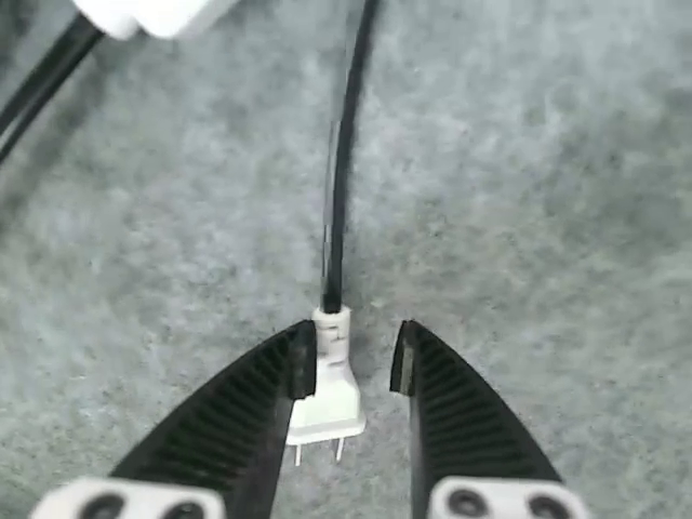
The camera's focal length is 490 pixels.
Prompt: How far from pixel (631, 315) is pixel (648, 150) in mm? Reply in plain English.
Response: Estimated: 47 mm.

Prompt: Next: pixel (501, 374) or pixel (626, 74), which is closer to the camera? Reply in plain English.
Response: Looks like pixel (626, 74).

Prompt: Which is the more distant of pixel (631, 315) and pixel (648, 150)? Reply in plain English.
Response: The farther one is pixel (631, 315).

Prompt: In terms of distance to the camera, which is greater: pixel (541, 88) or pixel (213, 358)? Reply in plain English.
Response: Pixel (213, 358), it's more distant.

Prompt: Range to pixel (400, 329) in mm? Reply in plain English.
Response: Roughly 130 mm from the viewpoint.

Prompt: how far between pixel (541, 88) and pixel (501, 374)
Report lengths in mm. Reply in plain English.
Response: Looks like 82 mm.

